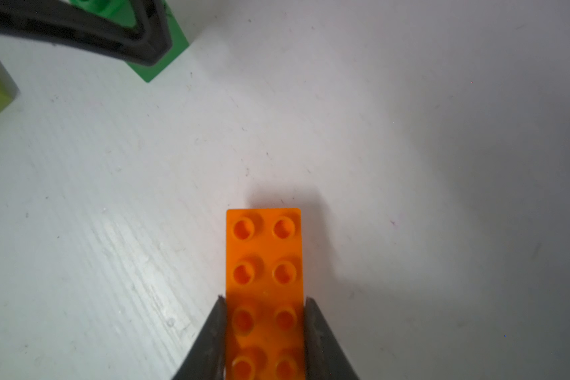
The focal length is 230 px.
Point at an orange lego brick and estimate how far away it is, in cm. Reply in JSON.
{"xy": [264, 294], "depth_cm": 8.8}
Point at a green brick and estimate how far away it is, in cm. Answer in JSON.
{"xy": [103, 0], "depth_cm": 9.4}
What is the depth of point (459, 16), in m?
0.123
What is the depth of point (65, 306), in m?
0.114
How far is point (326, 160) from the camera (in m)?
0.116
